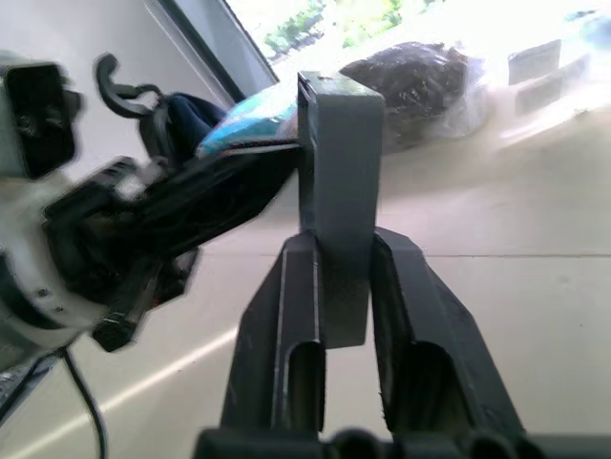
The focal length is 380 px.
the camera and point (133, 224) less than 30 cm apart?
Yep
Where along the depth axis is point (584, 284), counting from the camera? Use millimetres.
223 mm
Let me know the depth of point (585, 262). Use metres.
0.232 m
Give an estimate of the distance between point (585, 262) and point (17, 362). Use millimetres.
314 mm
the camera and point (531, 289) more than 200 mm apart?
Yep
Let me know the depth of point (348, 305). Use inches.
3.9 in
